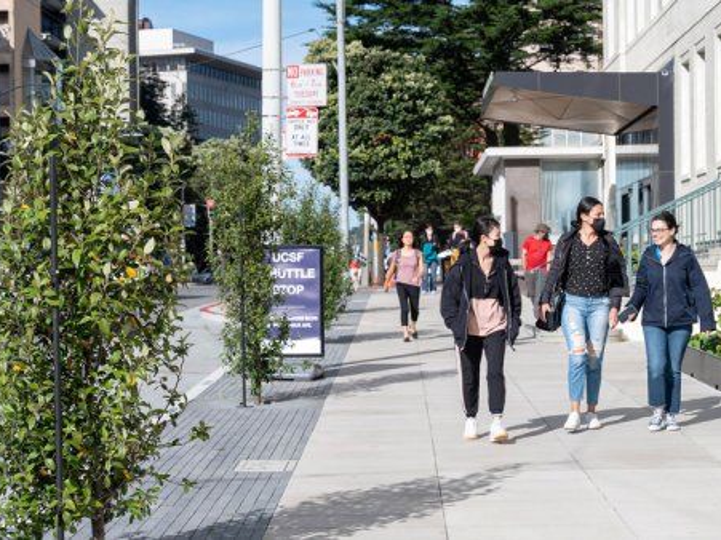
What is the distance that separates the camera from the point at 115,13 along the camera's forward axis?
20.0ft

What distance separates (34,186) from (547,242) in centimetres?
1851

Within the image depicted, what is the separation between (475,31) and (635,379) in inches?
1538

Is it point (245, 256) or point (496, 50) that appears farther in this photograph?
point (496, 50)

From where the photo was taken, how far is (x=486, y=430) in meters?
11.4

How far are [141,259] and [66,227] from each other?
0.33 metres

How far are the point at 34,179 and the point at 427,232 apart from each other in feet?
110

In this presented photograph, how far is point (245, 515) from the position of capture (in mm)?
7845

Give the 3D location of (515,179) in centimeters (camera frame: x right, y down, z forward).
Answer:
(513, -299, 4685)

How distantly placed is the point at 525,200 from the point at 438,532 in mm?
40255

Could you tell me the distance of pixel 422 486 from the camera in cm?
869

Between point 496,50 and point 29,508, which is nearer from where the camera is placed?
point 29,508

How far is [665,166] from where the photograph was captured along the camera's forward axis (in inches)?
1175

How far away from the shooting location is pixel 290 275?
1530 cm

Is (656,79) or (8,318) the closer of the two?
(8,318)

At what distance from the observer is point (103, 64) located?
5871 millimetres

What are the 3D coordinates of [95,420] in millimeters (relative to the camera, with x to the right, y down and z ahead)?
(-1089, 620, 5757)

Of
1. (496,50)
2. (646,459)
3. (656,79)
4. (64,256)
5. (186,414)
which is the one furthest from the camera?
(496,50)

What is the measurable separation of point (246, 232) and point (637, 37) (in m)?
23.4

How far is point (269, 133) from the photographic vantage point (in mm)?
15884

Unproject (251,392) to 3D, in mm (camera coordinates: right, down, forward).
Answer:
(-1050, 1182, 13593)

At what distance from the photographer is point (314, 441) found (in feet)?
35.4

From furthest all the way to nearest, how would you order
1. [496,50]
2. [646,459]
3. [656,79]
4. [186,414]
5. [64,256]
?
1. [496,50]
2. [656,79]
3. [186,414]
4. [646,459]
5. [64,256]
